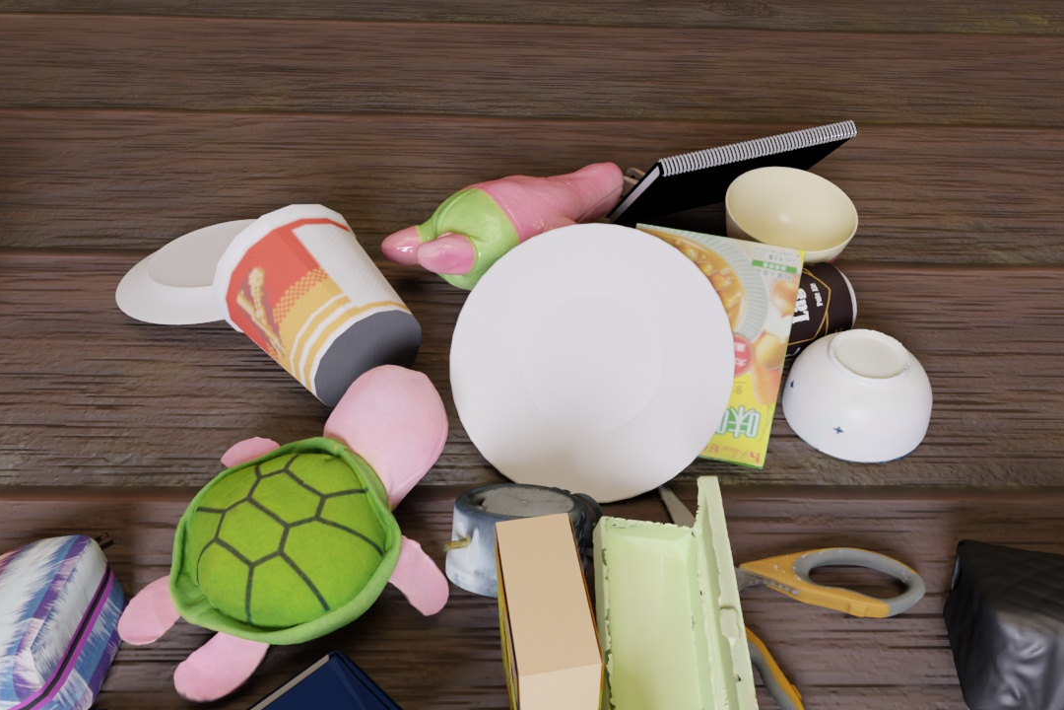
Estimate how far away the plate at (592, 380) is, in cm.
66.7
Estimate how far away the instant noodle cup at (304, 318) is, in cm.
70.5
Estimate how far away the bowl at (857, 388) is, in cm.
69.8
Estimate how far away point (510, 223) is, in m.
0.764
